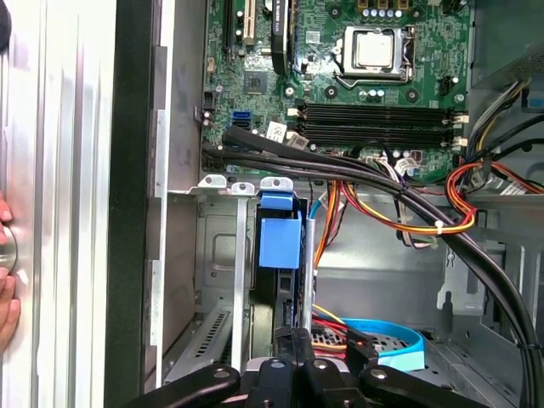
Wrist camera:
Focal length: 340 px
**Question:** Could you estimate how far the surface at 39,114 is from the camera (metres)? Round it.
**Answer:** The camera is 0.35 metres from the surface at 39,114.

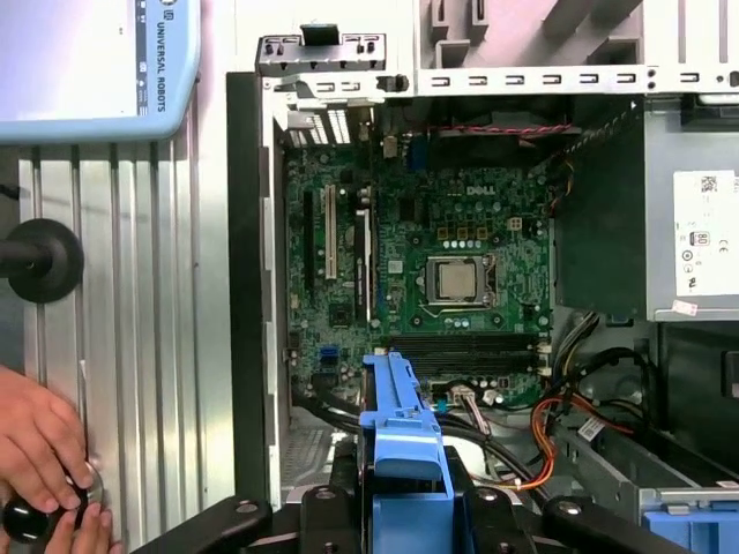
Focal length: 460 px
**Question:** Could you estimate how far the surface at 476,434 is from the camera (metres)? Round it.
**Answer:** The camera is 0.36 metres from the surface at 476,434.

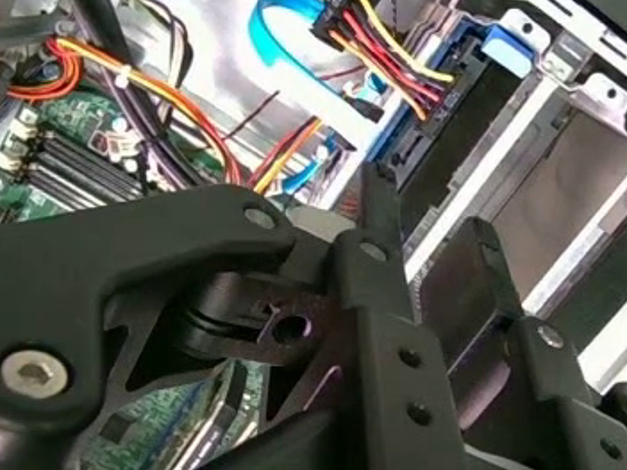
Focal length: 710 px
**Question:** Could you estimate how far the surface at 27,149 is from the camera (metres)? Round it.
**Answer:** The camera is 0.38 metres from the surface at 27,149.

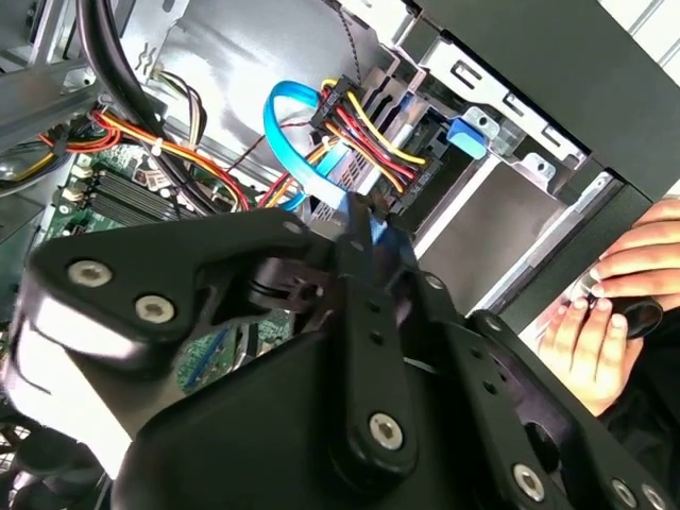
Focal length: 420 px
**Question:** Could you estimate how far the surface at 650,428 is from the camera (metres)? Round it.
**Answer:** The camera is 0.70 metres from the surface at 650,428.

